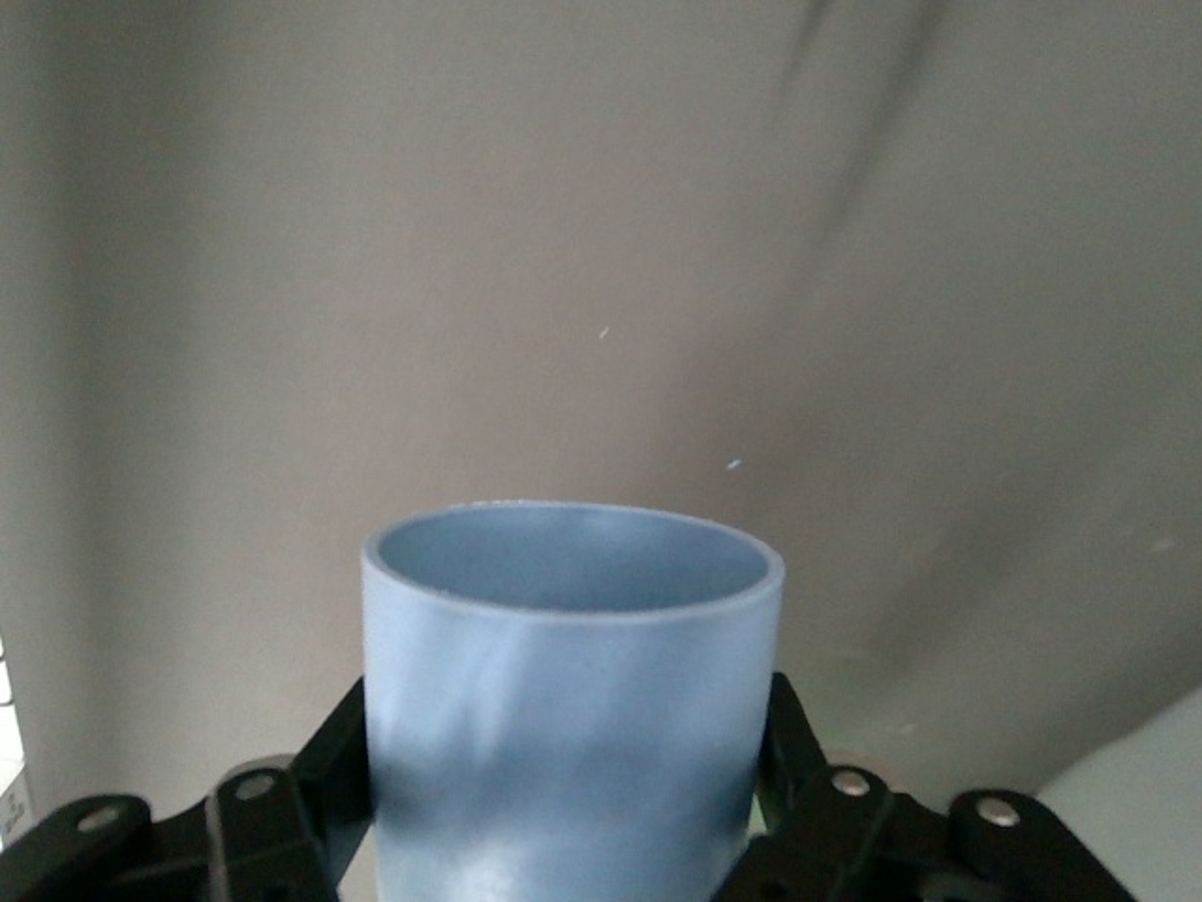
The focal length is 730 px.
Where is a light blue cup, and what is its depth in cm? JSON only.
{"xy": [570, 666], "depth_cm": 10.4}
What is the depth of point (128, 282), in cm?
54.3
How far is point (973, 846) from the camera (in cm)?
9.7
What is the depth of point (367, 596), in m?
0.121
